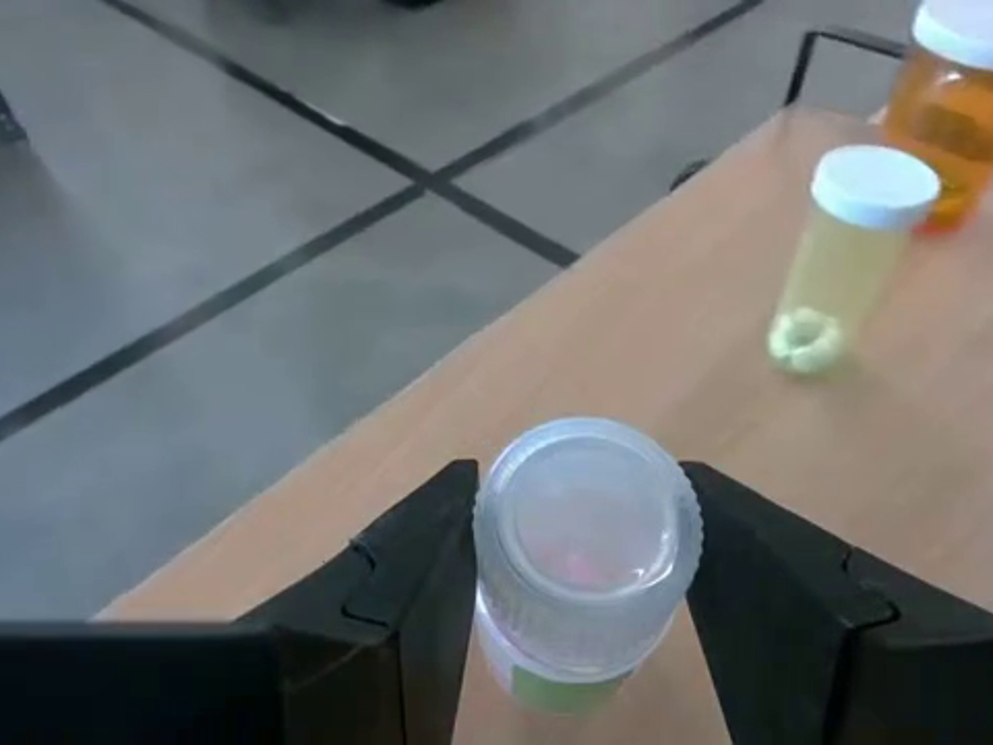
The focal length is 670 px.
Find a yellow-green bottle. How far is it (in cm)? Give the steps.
Location: (853, 257)
Edges: (776, 358), (894, 149)
Apparent size = √((894 - 776)² + (358 - 149)²) = 240 px
Real size ≈ 6.1 cm
Distance from the camera = focal length · real size / apparent size = 670 · 6.1 / 240 = 17.0 cm
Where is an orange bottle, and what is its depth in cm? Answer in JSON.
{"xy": [979, 94], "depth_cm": 19.8}
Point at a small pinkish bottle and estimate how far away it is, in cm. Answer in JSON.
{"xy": [584, 543], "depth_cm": 9.3}
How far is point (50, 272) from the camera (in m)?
1.756
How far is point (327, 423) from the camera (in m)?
1.404
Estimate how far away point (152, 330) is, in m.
1.605
